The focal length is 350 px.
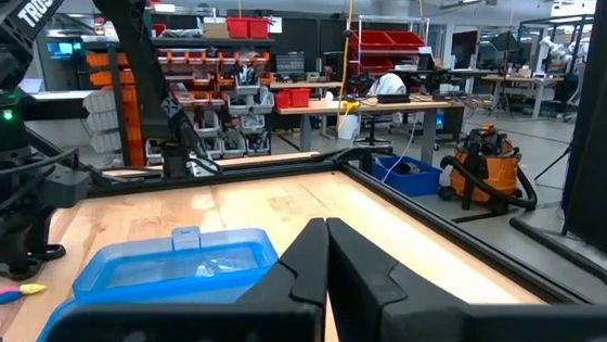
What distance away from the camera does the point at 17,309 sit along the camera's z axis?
1.170 ft

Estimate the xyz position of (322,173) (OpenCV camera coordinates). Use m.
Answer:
(0.042, 0.005, 0.798)

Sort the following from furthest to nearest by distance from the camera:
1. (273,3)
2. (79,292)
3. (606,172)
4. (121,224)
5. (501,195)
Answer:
(273,3) → (501,195) → (606,172) → (121,224) → (79,292)

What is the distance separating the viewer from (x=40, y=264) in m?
0.430

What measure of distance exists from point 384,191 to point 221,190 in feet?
1.034

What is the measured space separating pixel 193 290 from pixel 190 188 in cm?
37.6

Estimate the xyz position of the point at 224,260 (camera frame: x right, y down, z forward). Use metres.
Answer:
(-0.103, 0.116, 0.453)

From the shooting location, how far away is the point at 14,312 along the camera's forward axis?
0.353 meters

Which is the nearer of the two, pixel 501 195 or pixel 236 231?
pixel 236 231

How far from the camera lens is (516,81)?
15.629 feet

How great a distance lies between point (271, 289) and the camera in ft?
0.206

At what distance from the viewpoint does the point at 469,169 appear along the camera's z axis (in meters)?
2.511

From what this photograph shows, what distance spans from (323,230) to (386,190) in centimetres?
58.6

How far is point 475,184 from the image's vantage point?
7.936 feet

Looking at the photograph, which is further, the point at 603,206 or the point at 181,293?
the point at 603,206

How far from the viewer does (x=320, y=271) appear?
7.0cm

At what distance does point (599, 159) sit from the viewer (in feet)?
5.857

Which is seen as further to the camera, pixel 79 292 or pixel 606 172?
pixel 606 172

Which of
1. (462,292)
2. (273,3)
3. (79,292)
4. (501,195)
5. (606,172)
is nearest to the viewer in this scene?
(79,292)

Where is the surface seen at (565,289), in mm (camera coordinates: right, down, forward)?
(276, 125, 379)

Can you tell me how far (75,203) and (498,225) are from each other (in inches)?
97.25

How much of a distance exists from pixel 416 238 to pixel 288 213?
8.14 inches

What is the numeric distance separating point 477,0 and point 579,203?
3.722 m
